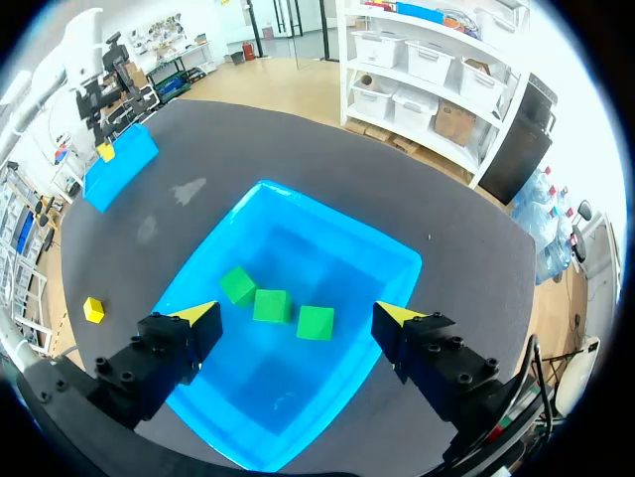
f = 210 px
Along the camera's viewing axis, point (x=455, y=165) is 117.6 centimetres out.
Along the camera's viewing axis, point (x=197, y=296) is 19.1 centimetres out.
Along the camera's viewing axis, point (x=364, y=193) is 27.2 centimetres out.
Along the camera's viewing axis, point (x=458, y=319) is 17.8 centimetres out.
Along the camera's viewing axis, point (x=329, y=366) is 17.3 centimetres out.
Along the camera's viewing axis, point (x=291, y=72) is 224.4 centimetres out.
